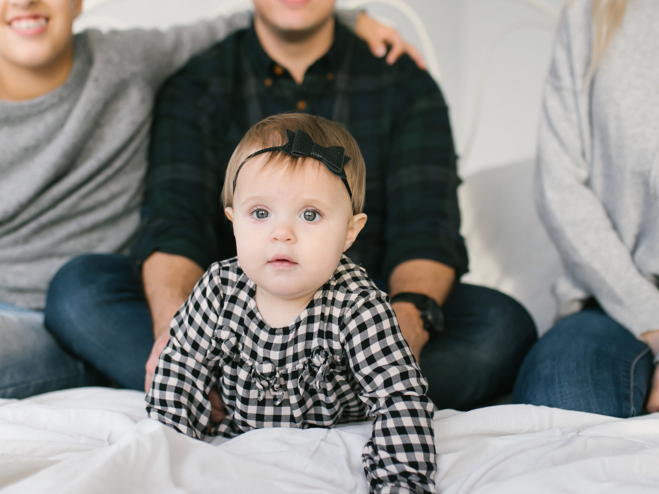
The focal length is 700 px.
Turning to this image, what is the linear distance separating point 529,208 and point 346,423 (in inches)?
39.7

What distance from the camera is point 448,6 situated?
133 inches

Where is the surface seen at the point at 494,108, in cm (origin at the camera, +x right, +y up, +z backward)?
(81, 68, -344)

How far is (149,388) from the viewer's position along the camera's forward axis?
1028 mm

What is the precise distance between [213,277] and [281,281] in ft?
0.55

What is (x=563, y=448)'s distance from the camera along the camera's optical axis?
0.90m

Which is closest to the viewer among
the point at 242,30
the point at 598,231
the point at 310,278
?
the point at 310,278

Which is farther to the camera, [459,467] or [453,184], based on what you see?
[453,184]

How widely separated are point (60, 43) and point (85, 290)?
0.50 metres

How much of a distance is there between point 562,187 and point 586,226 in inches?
3.6

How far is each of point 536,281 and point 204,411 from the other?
990 millimetres

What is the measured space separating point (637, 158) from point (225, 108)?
83 cm

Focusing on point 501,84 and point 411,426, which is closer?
point 411,426

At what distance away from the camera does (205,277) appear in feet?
3.21

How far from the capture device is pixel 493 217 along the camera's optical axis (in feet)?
6.14

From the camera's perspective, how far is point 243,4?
88.7 inches

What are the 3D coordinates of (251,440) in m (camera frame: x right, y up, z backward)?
(-0.10, -0.26, -0.93)

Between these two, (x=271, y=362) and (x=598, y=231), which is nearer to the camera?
(x=271, y=362)

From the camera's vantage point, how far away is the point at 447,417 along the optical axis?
1029 mm

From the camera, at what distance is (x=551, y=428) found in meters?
1.01

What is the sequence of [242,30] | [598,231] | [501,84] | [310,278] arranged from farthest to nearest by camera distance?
[501,84]
[242,30]
[598,231]
[310,278]

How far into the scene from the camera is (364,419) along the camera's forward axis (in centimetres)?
106

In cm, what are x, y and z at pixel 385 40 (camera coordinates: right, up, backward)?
(13, 48, -159)
